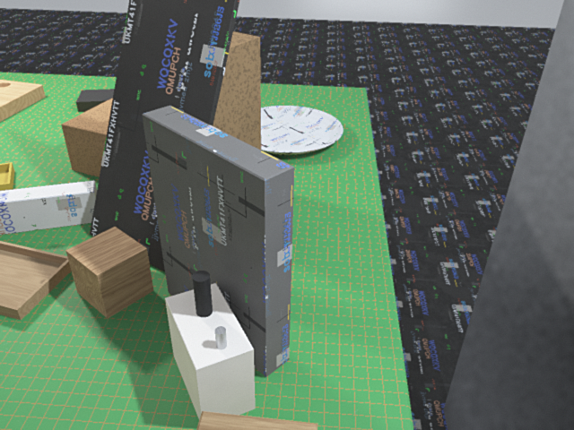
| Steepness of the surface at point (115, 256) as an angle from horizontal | 0 deg |
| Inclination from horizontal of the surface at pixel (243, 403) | 90 deg |
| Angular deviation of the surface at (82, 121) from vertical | 90 deg |
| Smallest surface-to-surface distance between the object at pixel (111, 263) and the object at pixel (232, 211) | 0.5 inches |
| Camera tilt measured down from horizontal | 34 deg |
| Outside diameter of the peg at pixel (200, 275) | 0.4 inches |
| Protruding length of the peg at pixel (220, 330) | 0.5 inches |
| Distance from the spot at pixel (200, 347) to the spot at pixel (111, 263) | 4.9 inches |
